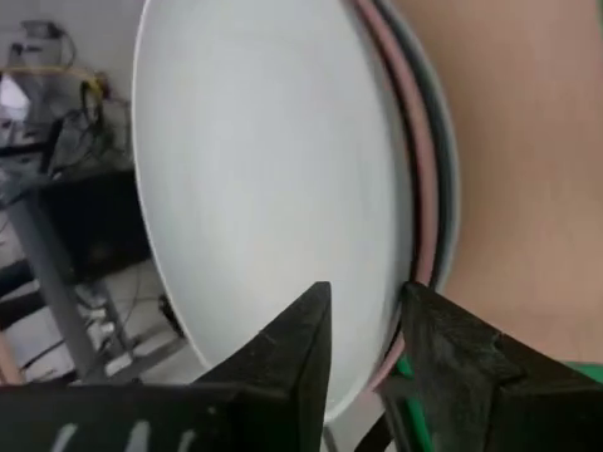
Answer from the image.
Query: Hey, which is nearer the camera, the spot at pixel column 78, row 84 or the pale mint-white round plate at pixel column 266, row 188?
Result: The pale mint-white round plate at pixel column 266, row 188
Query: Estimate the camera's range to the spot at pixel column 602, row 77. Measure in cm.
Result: 11.9 cm
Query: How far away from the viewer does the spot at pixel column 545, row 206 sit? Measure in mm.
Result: 142 mm
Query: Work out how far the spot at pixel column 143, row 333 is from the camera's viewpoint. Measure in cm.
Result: 249.8 cm
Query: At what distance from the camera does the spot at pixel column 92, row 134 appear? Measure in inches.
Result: 93.6 in
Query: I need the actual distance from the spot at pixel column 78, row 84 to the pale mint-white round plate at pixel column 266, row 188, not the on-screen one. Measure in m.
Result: 2.517 m
